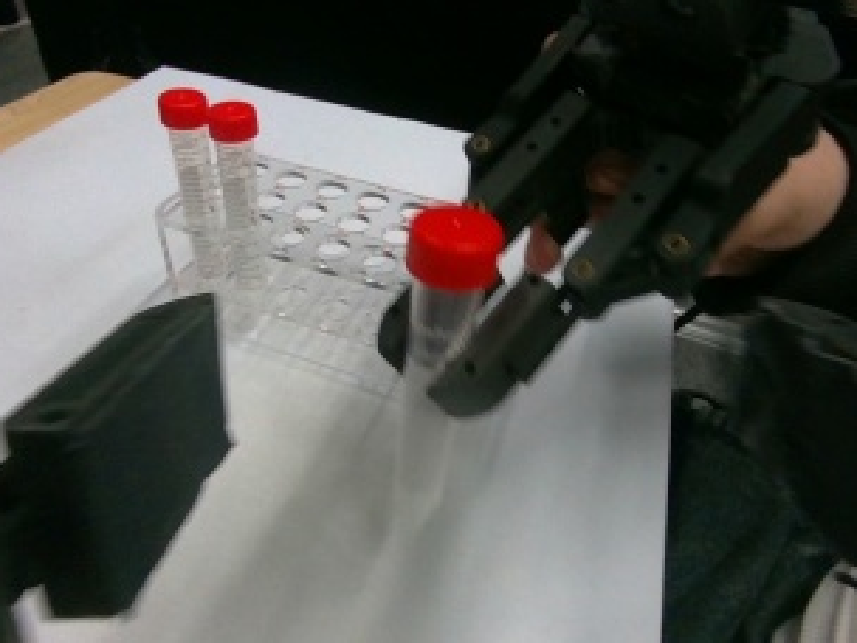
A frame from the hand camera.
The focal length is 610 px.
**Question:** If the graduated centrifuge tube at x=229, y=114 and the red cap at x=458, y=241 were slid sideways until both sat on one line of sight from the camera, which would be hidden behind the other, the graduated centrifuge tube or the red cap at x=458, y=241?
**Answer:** the graduated centrifuge tube

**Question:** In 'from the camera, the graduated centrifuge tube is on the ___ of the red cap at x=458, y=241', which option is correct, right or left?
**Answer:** left

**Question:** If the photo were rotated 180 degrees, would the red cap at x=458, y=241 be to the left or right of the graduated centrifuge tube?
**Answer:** left

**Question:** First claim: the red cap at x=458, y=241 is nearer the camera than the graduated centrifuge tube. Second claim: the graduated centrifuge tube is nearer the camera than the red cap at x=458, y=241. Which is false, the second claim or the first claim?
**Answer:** the second claim

